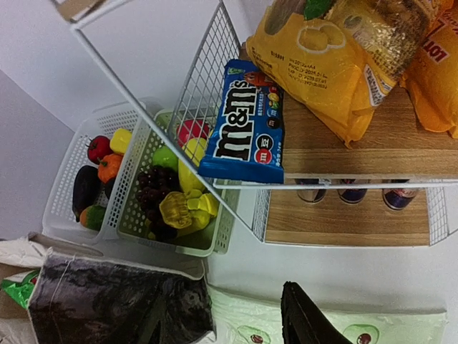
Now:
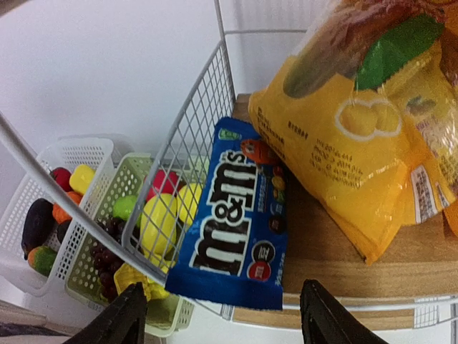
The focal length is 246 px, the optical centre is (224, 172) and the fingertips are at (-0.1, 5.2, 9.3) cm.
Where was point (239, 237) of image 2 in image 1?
[246, 134]
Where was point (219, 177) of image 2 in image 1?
[229, 97]
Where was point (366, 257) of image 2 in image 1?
[344, 141]
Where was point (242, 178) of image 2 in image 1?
[246, 96]
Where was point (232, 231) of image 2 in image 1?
[241, 131]
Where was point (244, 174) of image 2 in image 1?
[247, 93]
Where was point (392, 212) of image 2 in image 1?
[352, 101]
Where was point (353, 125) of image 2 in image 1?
[311, 44]
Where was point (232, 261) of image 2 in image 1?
[243, 150]
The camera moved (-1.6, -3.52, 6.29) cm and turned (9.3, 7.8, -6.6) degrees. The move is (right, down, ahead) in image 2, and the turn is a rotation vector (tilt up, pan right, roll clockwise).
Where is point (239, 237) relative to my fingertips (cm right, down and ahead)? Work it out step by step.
Match in image 1: (246, 134)
Lens distortion: small
With the camera's turn undone = (246, 134) rotated by (-9.3, -7.8, 6.6) degrees = (214, 175)
Shift in y = 175 − 237 = -62 px
Pixels from centre = 175 − 172 = 3 px
Depth = (focal length × move down − pixels from centre × move ahead) / shift = (246 × (-3.52) − 3 × 6.29) / (-62) = (-865.92 − 18.87) / (-62) = -884.79 / (-62) = 14.3 cm
Right of the camera = (x − centre x) × depth / focal length = (239 − 224) × 14.3 / 246 = 0.9 cm
Down from the camera = (y − centre y) × depth / focal length = (237 − 172) × 14.3 / 246 = 3.8 cm
Offset = (right, down, depth) − fingertips = (0.9, 3.8, 14.3) − (-0.1, 5.2, 9.3) = (1.0, -1.4, 5.0) cm
Between the fingers? no
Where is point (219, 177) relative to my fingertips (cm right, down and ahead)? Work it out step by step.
Match in image 1: (229, 97)
Lens distortion: small
With the camera's turn undone = (229, 97) rotated by (-9.3, -7.8, 6.6) degrees = (202, 138)
Shift in y = 138 − 177 = -39 px
Pixels from centre = 138 − 172 = -34 px
Depth = (focal length × move down − pixels from centre × move ahead) / shift = (246 × (-3.52) − (-34) × 6.29) / (-39) = (-865.92 − (-213.86)) / (-39) = -652.06 / (-39) = 16.7 cm
Right of the camera = (x − centre x) × depth / focal length = (219 − 224) × 16.7 / 246 = -0.3 cm
Down from the camera = (y − centre y) × depth / focal length = (177 − 172) × 16.7 / 246 = 0.3 cm
Offset = (right, down, depth) − fingertips = (-0.3, 0.3, 16.7) − (-0.1, 5.2, 9.3) = (-0.2, -4.9, 7.4) cm
Between the fingers? no
